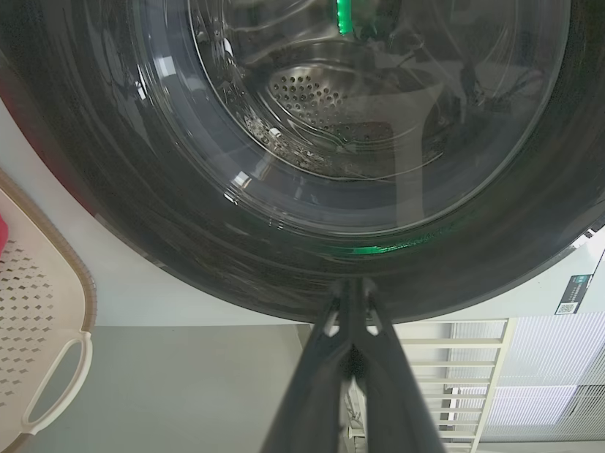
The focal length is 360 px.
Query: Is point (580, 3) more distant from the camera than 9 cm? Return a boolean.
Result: true
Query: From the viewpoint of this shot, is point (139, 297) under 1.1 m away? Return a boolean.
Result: true
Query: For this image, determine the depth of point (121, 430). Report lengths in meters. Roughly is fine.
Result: approximately 0.66 m
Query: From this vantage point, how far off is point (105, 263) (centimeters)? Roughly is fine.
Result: approximately 44 cm
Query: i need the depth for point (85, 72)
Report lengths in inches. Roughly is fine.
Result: approximately 10 in
